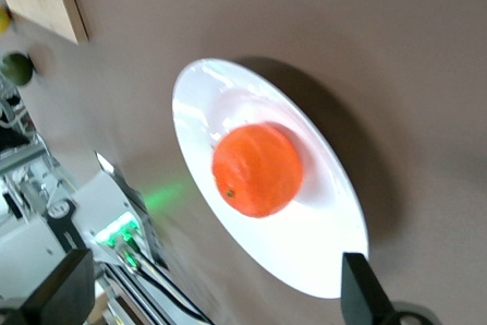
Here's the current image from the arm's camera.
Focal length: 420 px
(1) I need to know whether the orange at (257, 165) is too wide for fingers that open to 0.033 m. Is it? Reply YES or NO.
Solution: YES.
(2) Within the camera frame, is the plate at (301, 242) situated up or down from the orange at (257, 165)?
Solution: down
